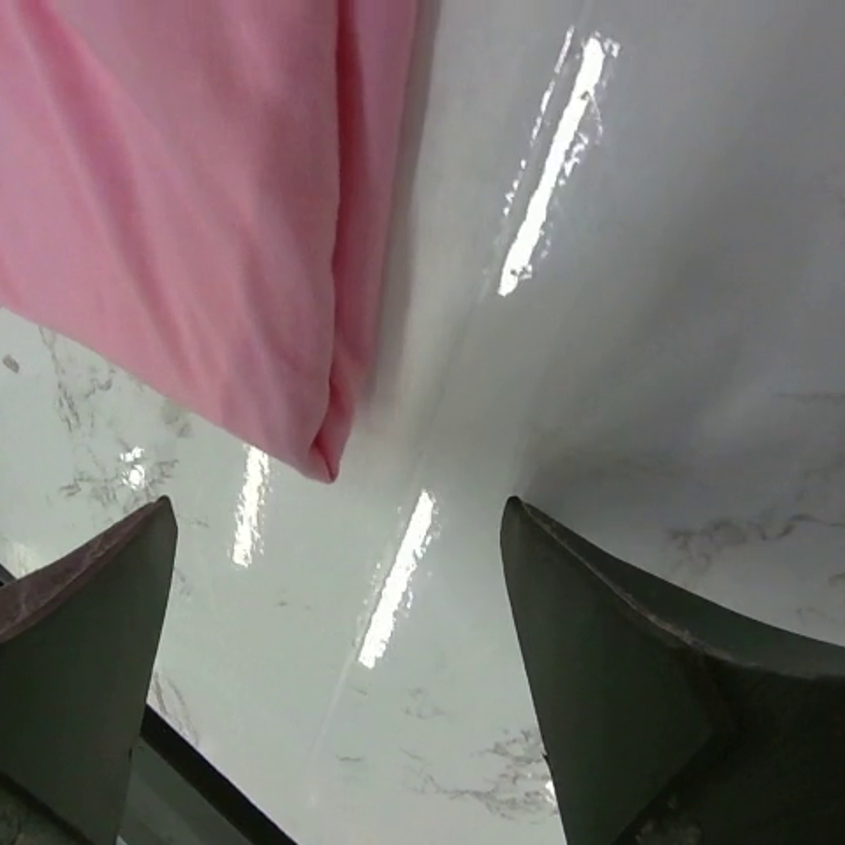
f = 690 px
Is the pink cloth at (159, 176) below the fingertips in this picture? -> no
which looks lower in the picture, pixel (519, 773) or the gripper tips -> pixel (519, 773)
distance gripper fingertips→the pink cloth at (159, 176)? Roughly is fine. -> 87 mm
